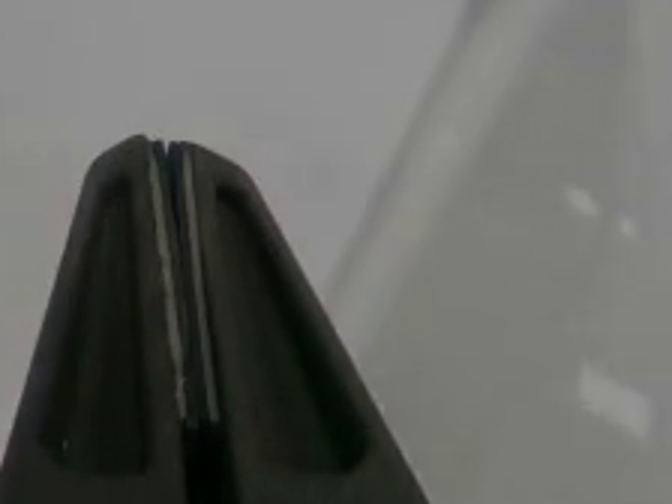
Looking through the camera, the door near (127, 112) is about 0.706 m away.
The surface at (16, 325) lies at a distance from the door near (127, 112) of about 0.229 m.
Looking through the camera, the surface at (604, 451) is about 1.355 m away.
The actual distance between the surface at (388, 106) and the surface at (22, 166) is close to 0.299 m.
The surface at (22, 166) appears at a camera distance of 0.751 m.
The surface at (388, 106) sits 0.655 m from the camera.
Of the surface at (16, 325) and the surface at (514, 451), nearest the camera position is the surface at (16, 325).
